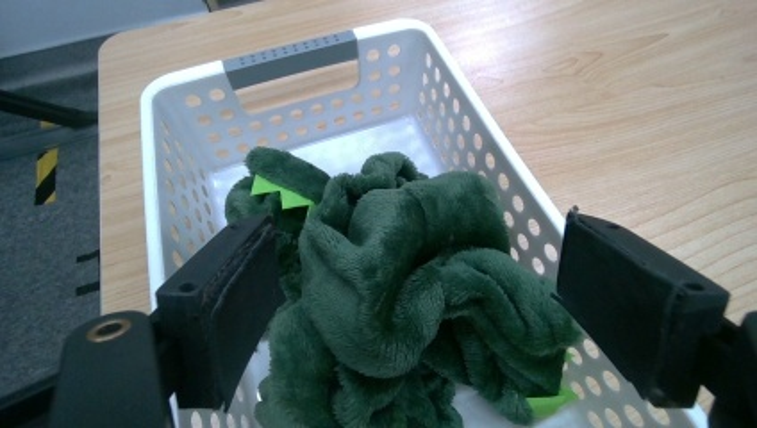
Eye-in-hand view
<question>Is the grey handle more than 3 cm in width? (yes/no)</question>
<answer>No</answer>
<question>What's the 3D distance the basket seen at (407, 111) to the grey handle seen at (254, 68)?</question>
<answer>Roughly 11.4 cm</answer>
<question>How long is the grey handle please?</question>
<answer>Roughly 7.7 cm</answer>
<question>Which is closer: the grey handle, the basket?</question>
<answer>The grey handle</answer>
